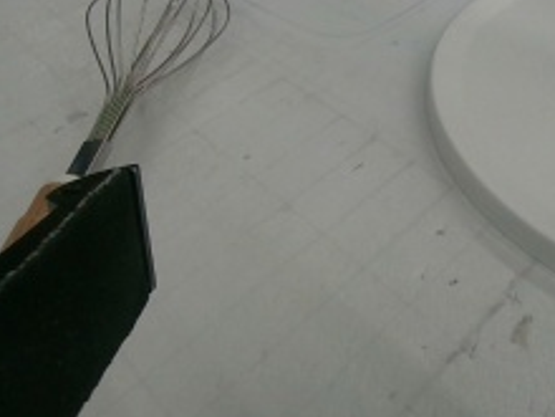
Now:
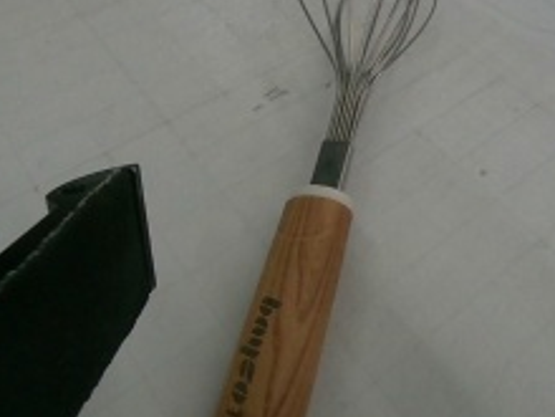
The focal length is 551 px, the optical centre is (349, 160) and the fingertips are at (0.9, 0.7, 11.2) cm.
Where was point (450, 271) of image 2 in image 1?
[198, 239]
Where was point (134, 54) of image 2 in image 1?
out of view
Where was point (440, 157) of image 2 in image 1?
[210, 149]
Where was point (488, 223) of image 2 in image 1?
[241, 197]
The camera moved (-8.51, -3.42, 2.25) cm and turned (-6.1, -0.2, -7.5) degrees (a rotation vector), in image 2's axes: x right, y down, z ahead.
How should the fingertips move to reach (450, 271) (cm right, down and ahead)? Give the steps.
Same point in image 1: (198, 239)
Lens distortion: small
With the camera's turn undone = (198, 239) rotated by (6.1, 0.2, 7.5) degrees = (196, 160)
Disparity in x = 196 - 450 = -254 px
Pixels from centre = 196 - 349 = -153 px
Depth = (focal length * move right - pixels from centre * move ahead) / disparity = (551 * (-8.51) - (-153) * 2.25) / (-254) = (-4689.01 - (-344.25)) / (-254) = -4344.76 / (-254) = 17.1 cm
Right of the camera = (x - centre x) * depth / focal length = (450 - 349) * 17.1 / 551 = 3.1 cm
Down from the camera = (y - centre y) * depth / focal length = (271 - 160) * 17.1 / 551 = 3.4 cm
From the fingertips = (right, down, depth) - fingertips = (3.1, 3.4, 17.1) - (0.9, 0.7, 11.2) = (2.2, 2.7, 5.9) cm
Between the fingers? no
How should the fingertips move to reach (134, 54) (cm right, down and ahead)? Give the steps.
Same point in image 1: out of view, so can't triangulate
Estimated depth ~ 22.4 cm
Right of the camera = (x - centre x) * depth / focal length = (134 - 349) * 22.4 / 551 = -8.7 cm
Down from the camera = (y - centre y) * depth / focal length = (54 - 160) * 22.4 / 551 = -4.3 cm
From the fingertips = (right, down, depth) - fingertips = (-8.7, -4.3, 22.4) - (0.9, 0.7, 11.2) = (-9.6, -5.0, 11.2) cm
Between the fingers? no
